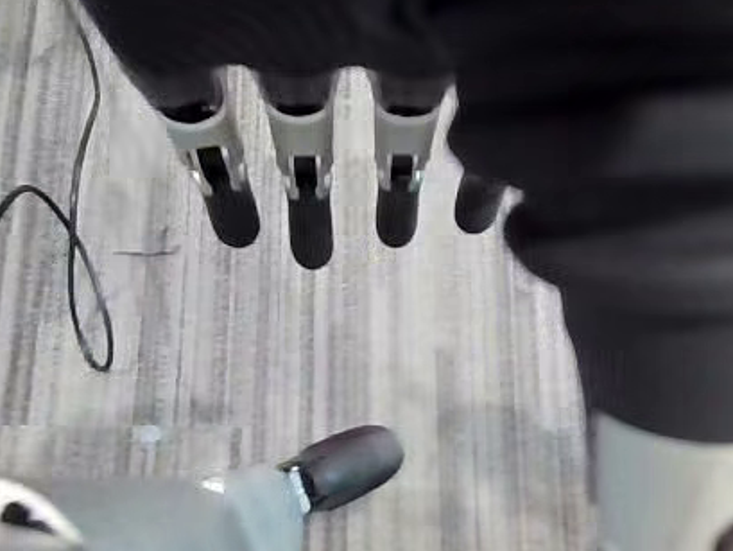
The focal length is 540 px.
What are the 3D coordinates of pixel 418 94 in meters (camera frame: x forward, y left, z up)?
(0.129, -0.012, 0.040)

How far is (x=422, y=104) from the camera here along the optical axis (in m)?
0.137

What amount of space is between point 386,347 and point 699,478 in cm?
53.9

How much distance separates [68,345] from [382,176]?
498 mm

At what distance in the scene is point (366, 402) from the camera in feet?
1.914

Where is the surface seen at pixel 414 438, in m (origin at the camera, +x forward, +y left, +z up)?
(0.582, -0.054, -0.180)

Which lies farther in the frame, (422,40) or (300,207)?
(300,207)

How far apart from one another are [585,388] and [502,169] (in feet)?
0.110

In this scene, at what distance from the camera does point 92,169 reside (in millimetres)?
601

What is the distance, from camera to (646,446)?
7.0 centimetres

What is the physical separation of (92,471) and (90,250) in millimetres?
228

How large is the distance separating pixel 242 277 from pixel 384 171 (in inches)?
17.98

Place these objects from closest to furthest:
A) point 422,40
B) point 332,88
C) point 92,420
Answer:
point 422,40
point 332,88
point 92,420

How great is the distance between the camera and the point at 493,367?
0.621 m

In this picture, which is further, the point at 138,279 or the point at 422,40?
the point at 138,279

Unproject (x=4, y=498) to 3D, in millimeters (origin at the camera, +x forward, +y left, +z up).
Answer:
(149, 105, -64)

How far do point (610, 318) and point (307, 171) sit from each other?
4.23 inches

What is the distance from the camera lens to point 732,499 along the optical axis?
0.231 ft

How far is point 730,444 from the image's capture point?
0.065m

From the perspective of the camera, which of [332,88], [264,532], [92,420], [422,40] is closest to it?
[422,40]

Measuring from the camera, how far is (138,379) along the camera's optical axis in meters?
0.547

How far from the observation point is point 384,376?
1.953ft

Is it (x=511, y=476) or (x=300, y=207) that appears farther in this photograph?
(x=511, y=476)
